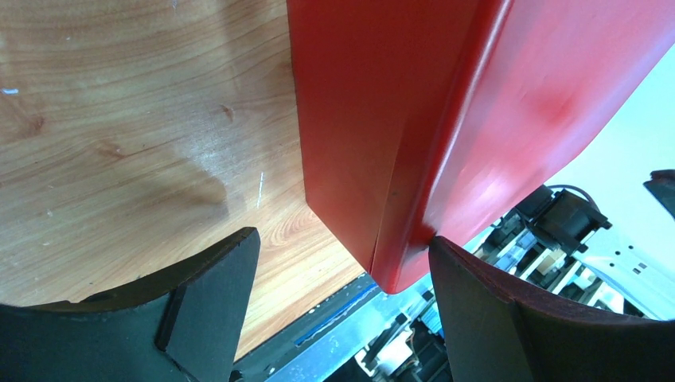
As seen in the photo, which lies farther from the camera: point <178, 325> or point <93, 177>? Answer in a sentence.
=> Point <93, 177> is the farther one.
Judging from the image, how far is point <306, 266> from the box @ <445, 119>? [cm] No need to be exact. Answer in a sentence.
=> I'd say 20 centimetres.
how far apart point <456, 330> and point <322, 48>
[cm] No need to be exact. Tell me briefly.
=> Around 10 centimetres.
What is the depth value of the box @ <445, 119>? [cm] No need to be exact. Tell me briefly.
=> Depth: 8 centimetres.
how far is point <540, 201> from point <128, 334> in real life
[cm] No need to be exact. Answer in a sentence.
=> The distance is about 61 centimetres.
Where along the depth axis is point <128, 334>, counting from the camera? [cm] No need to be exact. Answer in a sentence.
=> I'd say 6 centimetres.
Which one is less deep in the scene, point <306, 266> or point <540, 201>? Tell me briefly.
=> Point <306, 266>.
